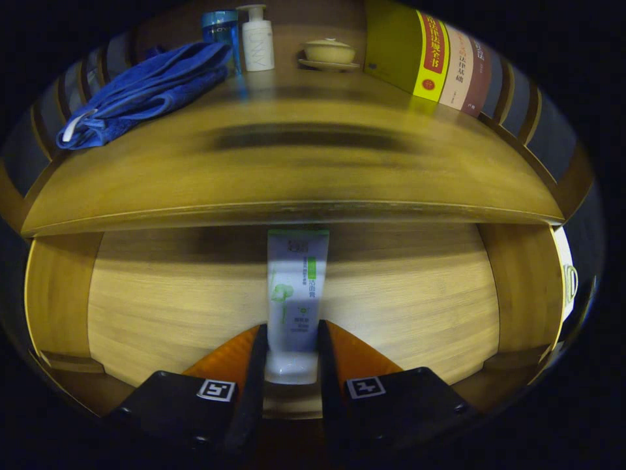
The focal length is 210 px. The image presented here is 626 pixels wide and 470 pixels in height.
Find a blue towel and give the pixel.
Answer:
(144, 92)

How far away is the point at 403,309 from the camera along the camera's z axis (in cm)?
16.7

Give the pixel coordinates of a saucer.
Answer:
(330, 64)

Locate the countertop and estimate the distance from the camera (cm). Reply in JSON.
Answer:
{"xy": [287, 177], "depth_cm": 7.3}

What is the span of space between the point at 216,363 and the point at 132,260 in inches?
6.72

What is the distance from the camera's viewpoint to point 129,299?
0.142m

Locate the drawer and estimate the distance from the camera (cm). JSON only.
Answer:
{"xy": [163, 307], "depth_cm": 14.5}

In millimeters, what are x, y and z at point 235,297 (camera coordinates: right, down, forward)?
(-62, 58, 159)

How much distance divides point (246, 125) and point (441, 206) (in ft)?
0.334

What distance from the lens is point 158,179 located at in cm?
7.2

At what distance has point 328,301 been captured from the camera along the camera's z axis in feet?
0.539

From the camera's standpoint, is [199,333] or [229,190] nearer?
[229,190]

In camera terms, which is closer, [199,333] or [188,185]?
[188,185]

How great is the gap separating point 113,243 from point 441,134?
1.107 ft

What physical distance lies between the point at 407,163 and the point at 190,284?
0.616 feet

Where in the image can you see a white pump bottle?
[258,40]

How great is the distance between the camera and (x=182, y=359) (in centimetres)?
12.6

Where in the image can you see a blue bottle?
[220,30]

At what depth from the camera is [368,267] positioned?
0.183 meters

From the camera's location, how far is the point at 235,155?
0.079 metres

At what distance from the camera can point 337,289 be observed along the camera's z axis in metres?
0.170

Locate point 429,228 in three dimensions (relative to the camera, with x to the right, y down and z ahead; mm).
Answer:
(130, -10, 213)
